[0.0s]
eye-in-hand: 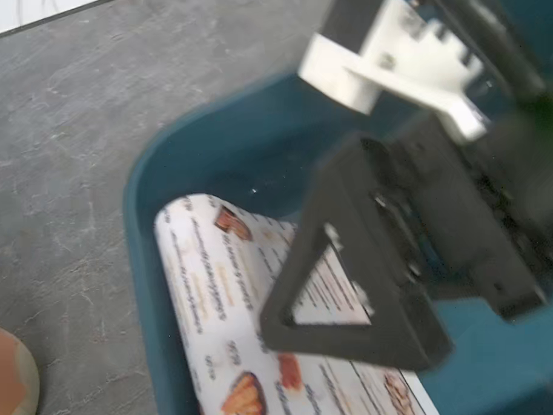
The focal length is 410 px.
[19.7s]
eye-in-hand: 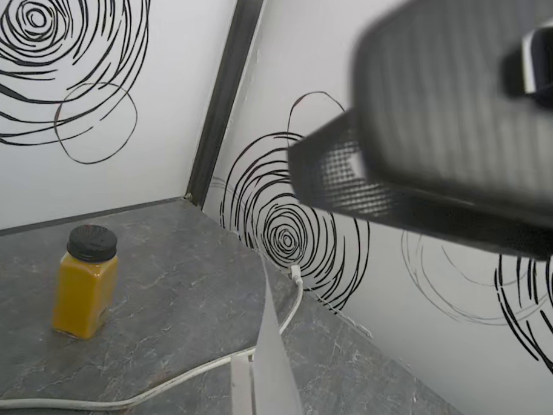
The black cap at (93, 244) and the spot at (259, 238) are 39.9 centimetres apart.
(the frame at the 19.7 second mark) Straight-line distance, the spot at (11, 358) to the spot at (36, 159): 26.3 centimetres.
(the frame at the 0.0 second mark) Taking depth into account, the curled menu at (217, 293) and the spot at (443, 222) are 10.4 centimetres apart.
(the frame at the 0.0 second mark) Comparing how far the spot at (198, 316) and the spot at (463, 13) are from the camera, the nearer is the spot at (463, 13).
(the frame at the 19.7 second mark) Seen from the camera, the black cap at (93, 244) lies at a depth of 39.4 centimetres.
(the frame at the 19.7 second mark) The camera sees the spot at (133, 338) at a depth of 45.5 centimetres.
